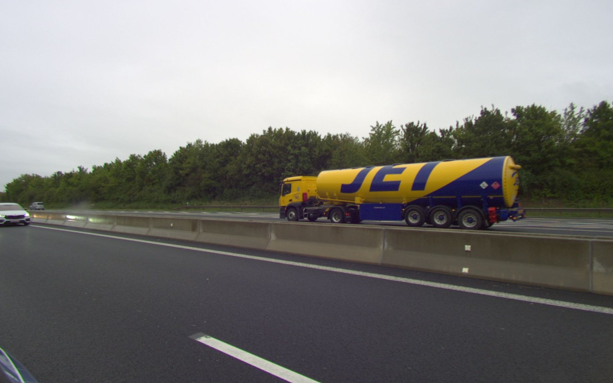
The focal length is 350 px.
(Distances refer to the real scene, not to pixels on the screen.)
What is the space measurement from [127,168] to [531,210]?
81032 mm

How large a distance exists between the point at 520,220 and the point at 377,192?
271 inches

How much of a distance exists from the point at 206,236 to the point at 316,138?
46.3 m

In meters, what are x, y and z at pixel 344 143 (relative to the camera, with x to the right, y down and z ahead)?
(5.73, -7.10, 53.46)

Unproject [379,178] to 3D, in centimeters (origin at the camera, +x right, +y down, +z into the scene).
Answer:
(397, -70, 1940)

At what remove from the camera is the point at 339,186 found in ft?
75.7

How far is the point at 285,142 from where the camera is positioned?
54.5 metres

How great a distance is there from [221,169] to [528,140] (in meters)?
43.7

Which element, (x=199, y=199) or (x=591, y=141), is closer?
(x=591, y=141)

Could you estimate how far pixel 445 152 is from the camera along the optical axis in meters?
43.0

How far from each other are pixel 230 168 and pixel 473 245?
53.0 metres

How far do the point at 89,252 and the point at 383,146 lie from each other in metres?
43.2

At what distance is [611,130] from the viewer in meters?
35.3

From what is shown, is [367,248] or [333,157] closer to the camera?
[367,248]

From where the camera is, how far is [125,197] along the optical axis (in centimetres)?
7409

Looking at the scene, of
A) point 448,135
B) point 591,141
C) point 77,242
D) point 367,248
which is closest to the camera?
point 367,248

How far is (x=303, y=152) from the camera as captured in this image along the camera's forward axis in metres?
51.7

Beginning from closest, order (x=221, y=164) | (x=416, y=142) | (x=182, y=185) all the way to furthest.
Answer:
(x=416, y=142) < (x=221, y=164) < (x=182, y=185)

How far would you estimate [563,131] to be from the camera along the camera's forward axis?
37.8m

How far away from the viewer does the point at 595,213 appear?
33.0 metres

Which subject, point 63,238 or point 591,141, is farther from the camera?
point 591,141

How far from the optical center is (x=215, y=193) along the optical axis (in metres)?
59.6

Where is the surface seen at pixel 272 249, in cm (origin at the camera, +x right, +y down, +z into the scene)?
(-96, 156, 969)
